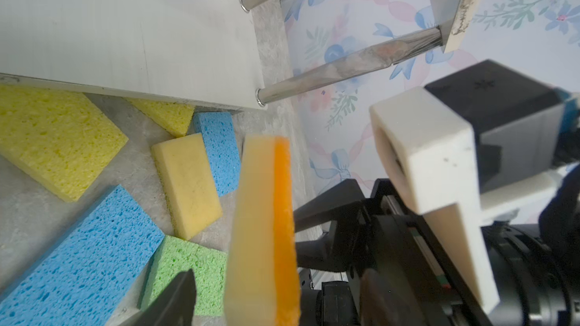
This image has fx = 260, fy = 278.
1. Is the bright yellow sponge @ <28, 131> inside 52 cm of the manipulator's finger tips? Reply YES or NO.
YES.
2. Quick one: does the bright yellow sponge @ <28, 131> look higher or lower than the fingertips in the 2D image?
Higher.
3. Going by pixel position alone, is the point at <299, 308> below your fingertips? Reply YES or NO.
YES.
